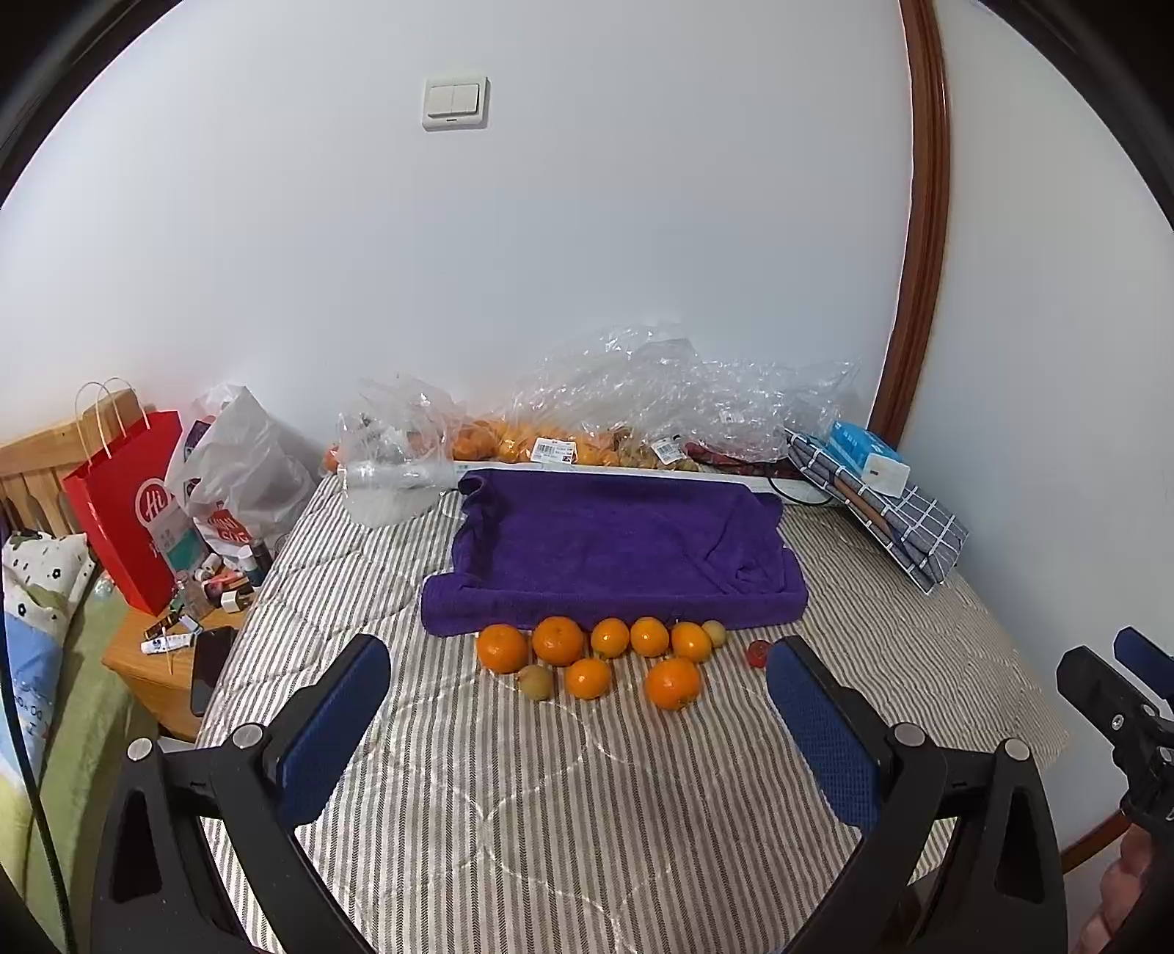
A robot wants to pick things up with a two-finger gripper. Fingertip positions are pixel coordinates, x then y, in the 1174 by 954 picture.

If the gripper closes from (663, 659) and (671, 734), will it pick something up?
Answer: Yes

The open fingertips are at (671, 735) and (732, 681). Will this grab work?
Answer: No

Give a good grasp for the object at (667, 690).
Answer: [[626, 697], [706, 684]]

